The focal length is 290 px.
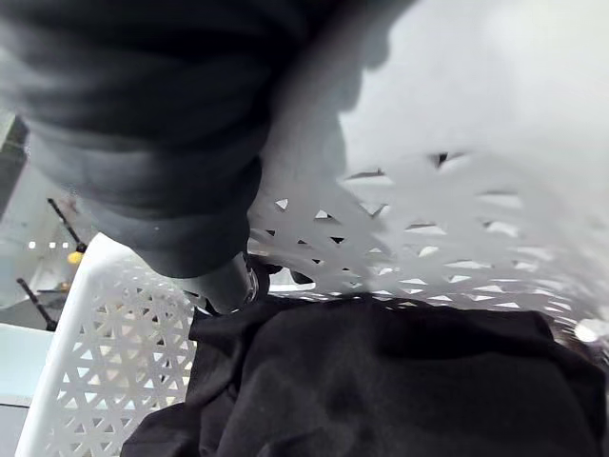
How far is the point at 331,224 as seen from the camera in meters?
0.079

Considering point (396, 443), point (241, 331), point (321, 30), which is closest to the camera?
point (321, 30)

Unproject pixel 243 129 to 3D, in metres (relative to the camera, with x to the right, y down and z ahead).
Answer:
(-0.010, -0.020, 0.052)

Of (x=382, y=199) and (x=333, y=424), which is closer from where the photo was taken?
(x=382, y=199)

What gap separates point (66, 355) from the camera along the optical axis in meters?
0.166

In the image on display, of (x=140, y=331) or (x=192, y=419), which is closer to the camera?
(x=192, y=419)

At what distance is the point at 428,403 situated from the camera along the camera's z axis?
94 mm

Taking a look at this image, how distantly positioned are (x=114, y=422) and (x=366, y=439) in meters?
0.175

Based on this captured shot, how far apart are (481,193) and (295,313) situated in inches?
3.73

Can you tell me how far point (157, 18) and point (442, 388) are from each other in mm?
118

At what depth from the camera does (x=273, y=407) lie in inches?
4.34

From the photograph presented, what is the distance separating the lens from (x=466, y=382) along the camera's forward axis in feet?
0.314

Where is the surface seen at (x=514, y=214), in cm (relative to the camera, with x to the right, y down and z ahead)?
(4.6, -0.5, 6.1)

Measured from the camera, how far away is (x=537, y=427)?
3.24 inches

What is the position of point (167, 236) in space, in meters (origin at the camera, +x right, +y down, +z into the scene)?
(-0.028, -0.001, 0.061)

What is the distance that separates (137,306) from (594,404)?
9.40 inches

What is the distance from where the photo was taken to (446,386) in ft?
0.316

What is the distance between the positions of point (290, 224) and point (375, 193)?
0.028 meters

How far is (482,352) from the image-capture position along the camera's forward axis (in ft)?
0.336

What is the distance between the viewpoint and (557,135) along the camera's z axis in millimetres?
44

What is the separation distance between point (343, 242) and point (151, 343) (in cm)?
18.7

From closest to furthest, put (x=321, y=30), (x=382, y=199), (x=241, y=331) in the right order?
(x=321, y=30) < (x=382, y=199) < (x=241, y=331)

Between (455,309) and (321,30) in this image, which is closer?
(321,30)
